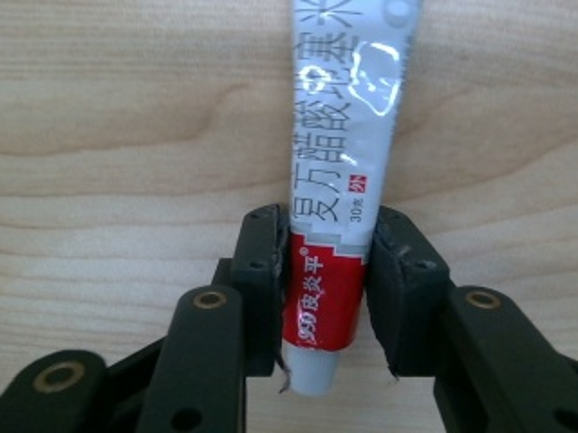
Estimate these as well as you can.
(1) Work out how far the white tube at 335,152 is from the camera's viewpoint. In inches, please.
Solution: It's roughly 2.8 inches from the lens.
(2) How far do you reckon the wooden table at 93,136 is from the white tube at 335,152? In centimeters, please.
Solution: Looks like 6.5 centimeters.
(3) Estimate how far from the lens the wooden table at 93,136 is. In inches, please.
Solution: I'd say 3.9 inches.
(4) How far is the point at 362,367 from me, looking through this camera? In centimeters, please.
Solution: Approximately 12.4 centimeters.
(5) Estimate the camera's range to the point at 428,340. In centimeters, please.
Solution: Somewhere near 7.4 centimeters.
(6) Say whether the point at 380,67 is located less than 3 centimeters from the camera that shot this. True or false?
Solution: false
